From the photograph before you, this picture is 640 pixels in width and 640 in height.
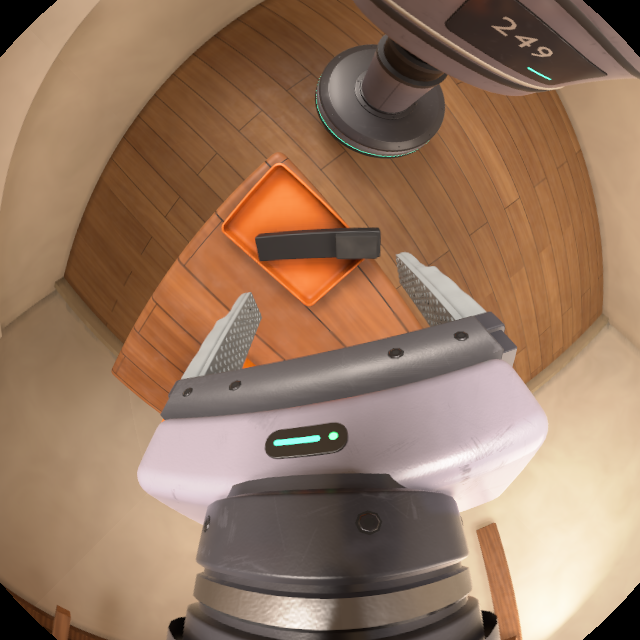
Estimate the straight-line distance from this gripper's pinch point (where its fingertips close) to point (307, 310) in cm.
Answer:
20.3

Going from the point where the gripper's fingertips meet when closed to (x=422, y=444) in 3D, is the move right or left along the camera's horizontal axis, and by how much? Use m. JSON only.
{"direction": "right", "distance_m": 0.016}

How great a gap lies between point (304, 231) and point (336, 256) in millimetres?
52

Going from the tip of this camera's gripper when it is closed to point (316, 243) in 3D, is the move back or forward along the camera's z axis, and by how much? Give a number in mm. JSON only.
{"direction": "forward", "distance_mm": 116}

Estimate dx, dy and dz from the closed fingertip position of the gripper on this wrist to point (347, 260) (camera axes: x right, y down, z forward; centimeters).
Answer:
(3.5, -5.9, 15.8)

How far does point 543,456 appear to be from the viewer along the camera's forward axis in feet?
3.527

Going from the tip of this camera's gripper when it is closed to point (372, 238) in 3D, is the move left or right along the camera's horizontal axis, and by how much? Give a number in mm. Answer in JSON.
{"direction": "right", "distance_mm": 57}

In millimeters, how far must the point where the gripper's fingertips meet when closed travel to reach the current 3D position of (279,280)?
167

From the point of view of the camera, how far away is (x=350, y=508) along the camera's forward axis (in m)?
0.030

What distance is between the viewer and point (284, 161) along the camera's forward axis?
27.6cm

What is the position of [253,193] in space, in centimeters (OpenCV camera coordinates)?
(-8.7, -16.6, 29.0)

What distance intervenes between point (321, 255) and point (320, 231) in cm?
3.1

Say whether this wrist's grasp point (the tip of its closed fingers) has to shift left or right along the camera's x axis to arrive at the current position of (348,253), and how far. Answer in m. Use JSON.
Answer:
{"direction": "right", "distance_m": 0.030}

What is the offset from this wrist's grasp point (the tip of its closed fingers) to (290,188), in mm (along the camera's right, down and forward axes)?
(-42, -146, 107)

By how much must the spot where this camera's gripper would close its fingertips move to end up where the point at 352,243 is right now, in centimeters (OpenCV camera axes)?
(3.4, -6.5, 9.8)

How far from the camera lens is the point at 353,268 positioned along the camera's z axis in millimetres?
328

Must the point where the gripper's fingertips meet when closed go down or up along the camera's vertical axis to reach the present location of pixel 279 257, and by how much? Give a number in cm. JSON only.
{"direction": "up", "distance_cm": 5.7}

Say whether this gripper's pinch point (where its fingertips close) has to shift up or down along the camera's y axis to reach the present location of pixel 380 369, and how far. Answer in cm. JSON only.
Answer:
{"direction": "down", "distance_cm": 3.8}

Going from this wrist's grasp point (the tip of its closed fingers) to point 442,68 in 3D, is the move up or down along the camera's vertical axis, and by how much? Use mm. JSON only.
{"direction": "up", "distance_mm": 275}

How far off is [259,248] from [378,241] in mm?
153
